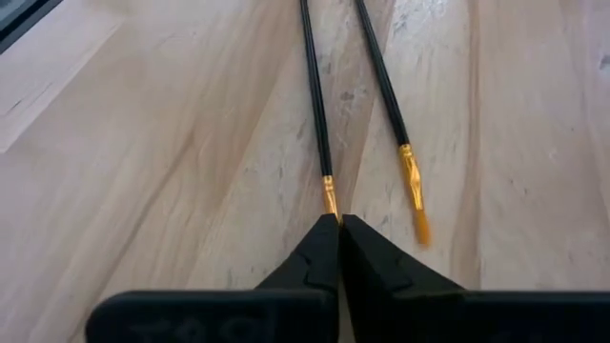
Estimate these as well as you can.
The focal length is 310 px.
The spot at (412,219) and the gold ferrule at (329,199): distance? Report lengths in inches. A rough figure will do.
1 in
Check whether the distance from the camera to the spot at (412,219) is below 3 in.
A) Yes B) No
B
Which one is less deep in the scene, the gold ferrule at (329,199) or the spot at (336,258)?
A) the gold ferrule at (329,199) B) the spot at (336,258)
B
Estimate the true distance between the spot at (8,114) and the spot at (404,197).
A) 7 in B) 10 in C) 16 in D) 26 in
A
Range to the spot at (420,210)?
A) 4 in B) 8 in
A
